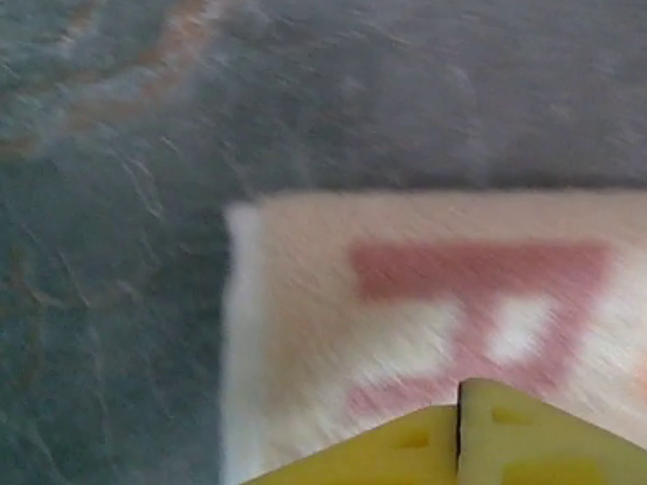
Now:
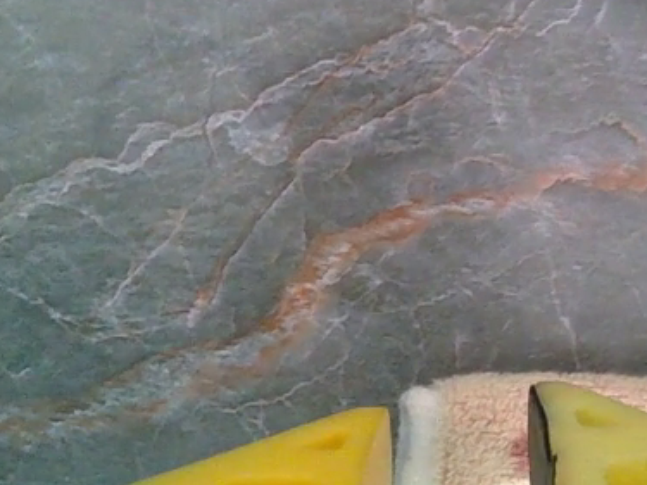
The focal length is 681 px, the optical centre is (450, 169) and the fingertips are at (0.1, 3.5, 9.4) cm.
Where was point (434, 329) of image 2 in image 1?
[325, 72]
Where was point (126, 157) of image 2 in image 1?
out of view
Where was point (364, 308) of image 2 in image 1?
[252, 46]
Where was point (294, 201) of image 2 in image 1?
out of view
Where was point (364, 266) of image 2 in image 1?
[252, 2]
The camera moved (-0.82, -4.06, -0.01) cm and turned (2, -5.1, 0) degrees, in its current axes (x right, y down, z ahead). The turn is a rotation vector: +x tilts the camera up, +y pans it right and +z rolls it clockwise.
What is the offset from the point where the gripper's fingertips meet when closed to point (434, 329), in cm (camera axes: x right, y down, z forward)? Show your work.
Match in image 1: (325, 72)
Lens distortion: small
Without the rotation = (325, 72) rotated by (-2, 5.1, 0) degrees = (387, 97)
Shift in y = 97 − 329 = -232 px
Pixels from centre = 97 − 169 = -72 px
Depth = (focal length × move down − pixels from centre × move ahead) / shift = (681 × (-4.06) − (-72) × (-0.01)) / (-232) = (-2764.86 − 0.72) / (-232) = -2765.58 / (-232) = 11.9 cm
Right of the camera = (x − centre x) × depth / focal length = (434 − 450) × 11.9 / 681 = -0.3 cm
Down from the camera = (y − centre y) × depth / focal length = (329 − 169) × 11.9 / 681 = 2.8 cm
From the fingertips = (right, down, depth) − fingertips = (-0.3, 2.8, 11.9) − (0.1, 3.5, 9.4) = (-0.4, -0.7, 2.5) cm
Between the fingers? no
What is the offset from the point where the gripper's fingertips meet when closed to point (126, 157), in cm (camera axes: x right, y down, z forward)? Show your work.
Match in image 1: out of view, so can't triangulate
Depth ≈ 10.9 cm
Right of the camera = (x − centre x) × depth / focal length = (126 − 450) × 10.9 / 681 = -5.2 cm
Down from the camera = (y − centre y) × depth / focal length = (157 − 169) × 10.9 / 681 = -0.2 cm
From the fingertips = (right, down, depth) − fingertips = (-5.2, -0.2, 10.9) − (0.1, 3.5, 9.4) = (-5.3, -3.7, 1.5) cm
Between the fingers? no
